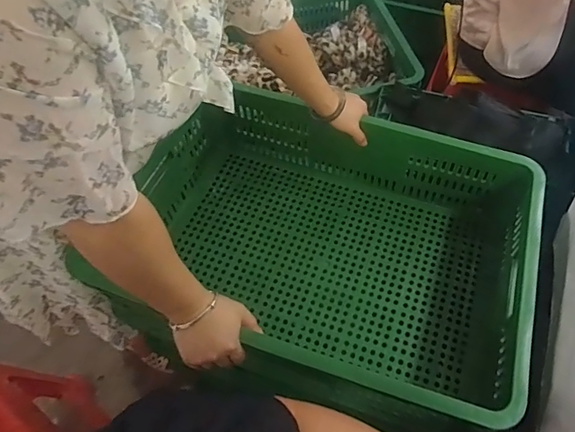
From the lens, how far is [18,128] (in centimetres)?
36.3

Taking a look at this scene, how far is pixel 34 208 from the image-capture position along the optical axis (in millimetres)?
421

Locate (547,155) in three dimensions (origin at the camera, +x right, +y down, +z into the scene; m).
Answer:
(0.466, -0.108, 0.774)

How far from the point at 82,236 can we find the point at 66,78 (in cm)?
16.5

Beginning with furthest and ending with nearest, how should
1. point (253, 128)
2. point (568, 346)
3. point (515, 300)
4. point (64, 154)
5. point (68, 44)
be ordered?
point (253, 128)
point (515, 300)
point (568, 346)
point (64, 154)
point (68, 44)

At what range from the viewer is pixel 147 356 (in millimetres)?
1277

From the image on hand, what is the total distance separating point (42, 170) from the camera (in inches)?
15.50

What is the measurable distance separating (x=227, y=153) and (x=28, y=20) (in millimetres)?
663

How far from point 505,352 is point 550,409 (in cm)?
8.7

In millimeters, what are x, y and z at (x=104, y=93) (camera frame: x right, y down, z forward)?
(-153, -105, 401)

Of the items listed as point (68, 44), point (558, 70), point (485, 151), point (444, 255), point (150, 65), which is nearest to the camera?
point (68, 44)

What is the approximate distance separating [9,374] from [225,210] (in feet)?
1.60

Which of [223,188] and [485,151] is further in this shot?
[223,188]

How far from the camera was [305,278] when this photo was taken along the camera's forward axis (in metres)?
0.83

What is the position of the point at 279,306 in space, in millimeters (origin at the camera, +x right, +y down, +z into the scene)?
(-10, 150, 806)

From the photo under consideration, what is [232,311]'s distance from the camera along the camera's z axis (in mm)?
601

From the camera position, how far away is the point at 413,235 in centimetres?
85.1

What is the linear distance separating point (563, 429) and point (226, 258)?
1.875 feet

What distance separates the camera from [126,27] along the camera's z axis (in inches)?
16.02

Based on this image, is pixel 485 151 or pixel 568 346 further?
pixel 485 151

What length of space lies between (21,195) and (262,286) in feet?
1.56

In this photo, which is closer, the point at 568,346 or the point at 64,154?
the point at 64,154

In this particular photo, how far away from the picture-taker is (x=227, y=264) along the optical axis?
85.6 cm
